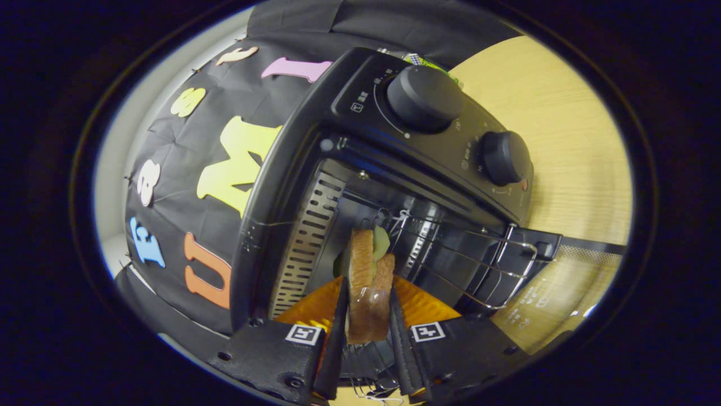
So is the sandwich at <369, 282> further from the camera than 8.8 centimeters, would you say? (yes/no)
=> Yes.
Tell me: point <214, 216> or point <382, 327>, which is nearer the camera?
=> Point <382, 327>.
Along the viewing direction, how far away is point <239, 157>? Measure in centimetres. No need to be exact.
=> 46 centimeters.
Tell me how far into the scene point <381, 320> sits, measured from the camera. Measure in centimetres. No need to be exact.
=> 10 centimeters.
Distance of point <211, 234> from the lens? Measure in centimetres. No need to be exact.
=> 43 centimeters.
